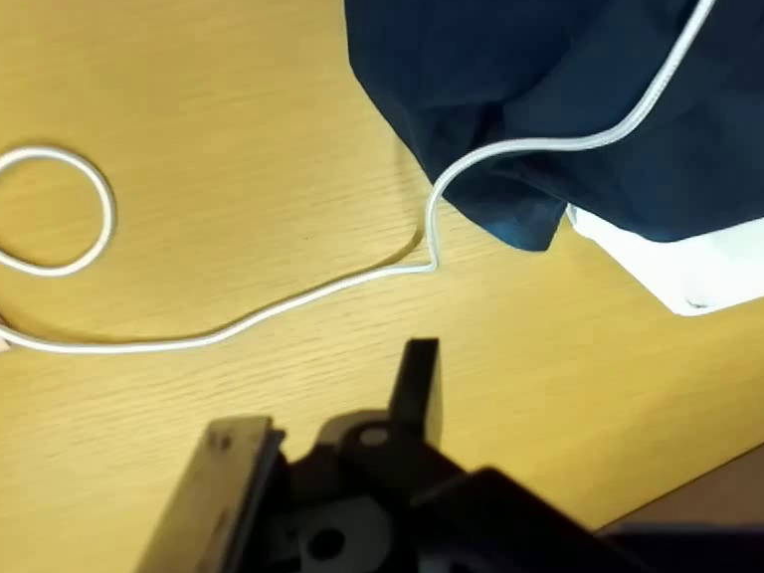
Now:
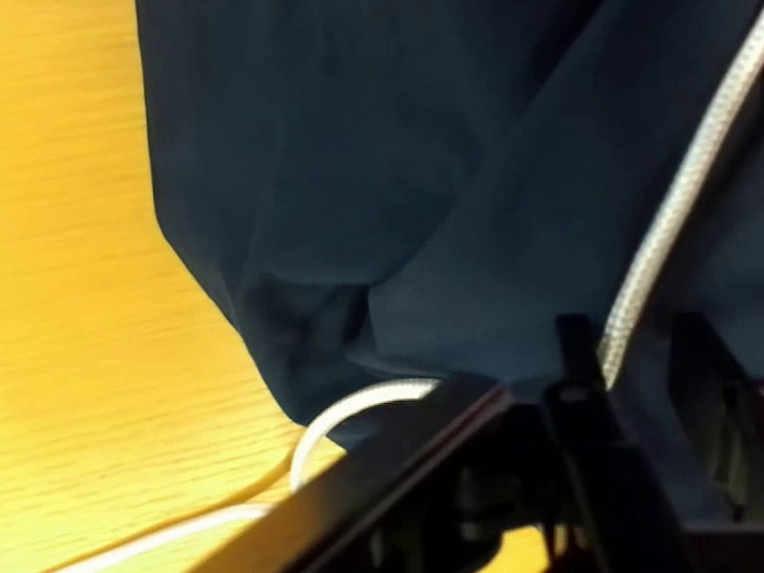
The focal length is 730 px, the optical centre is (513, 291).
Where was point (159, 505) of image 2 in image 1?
[343, 260]
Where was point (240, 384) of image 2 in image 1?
[395, 176]
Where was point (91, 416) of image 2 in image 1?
[299, 196]
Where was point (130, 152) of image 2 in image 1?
[323, 8]
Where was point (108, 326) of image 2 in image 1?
[310, 133]
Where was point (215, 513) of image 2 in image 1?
[380, 268]
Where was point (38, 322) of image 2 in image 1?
[266, 130]
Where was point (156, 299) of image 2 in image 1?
[341, 114]
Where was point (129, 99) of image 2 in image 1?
out of view
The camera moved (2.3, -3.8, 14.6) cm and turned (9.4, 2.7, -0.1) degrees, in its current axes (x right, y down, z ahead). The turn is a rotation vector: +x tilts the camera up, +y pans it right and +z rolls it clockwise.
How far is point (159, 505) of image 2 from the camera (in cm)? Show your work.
Same point in image 1: (343, 260)
Lens distortion: small
Corrected for the turn = (343, 260) rotated by (-9.4, -2.7, 0.1) degrees = (305, 380)
Disparity in x = 305 - 159 = 146 px
Pixels from centre = 305 - 513 = -208 px
Depth = (focal length * move right - pixels from centre * move ahead) / disparity = (730 * 2.3 - (-208) * 14.6) / 146 = (1679 - (-3036.8)) / 146 = 4715.8 / 146 = 32.3 cm
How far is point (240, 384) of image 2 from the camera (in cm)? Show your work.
Same point in image 1: (395, 176)
Lens distortion: small
Corrected for the turn = (395, 176) rotated by (-9.4, -2.7, 0.1) degrees = (361, 296)
Disparity in x = 361 - 240 = 121 px
Pixels from centre = 361 - 513 = -152 px
Depth = (focal length * move right - pixels from centre * move ahead) / disparity = (730 * 2.3 - (-152) * 14.6) / 121 = (1679 - (-2219.2)) / 121 = 3898.2 / 121 = 32.2 cm
